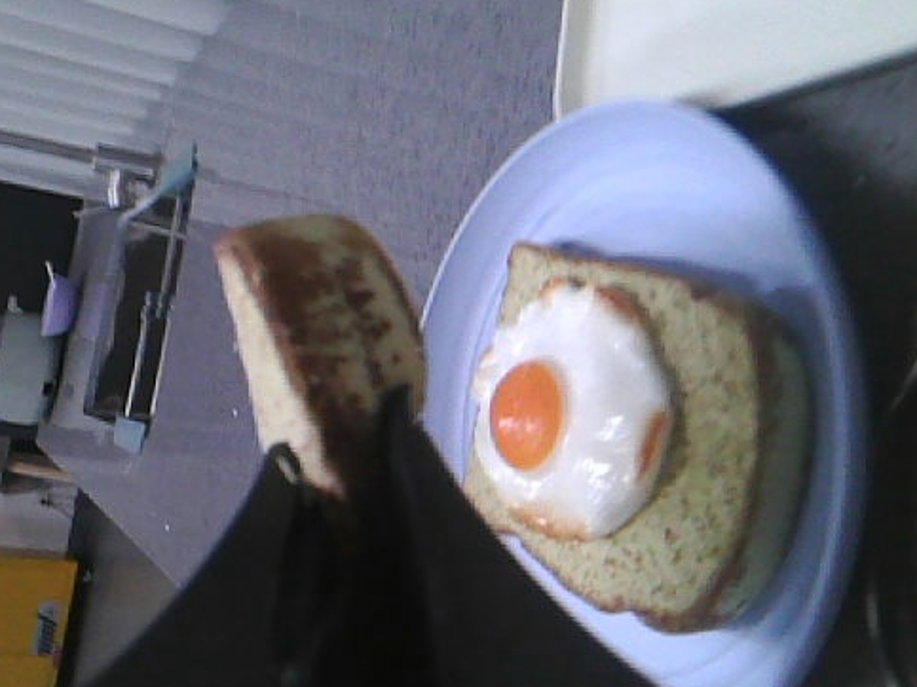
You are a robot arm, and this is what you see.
need width of the bread located at 314,289
(Unit: cm) Just the number. Answer: 2.2
Straight-line distance, the plate located at 648,181 to the bread located at 314,289? (Unit: cm) Just the number. Answer: 23.8
Quick one: depth of the bread located at 314,289? (Unit: cm) Just the number. Answer: 11.3
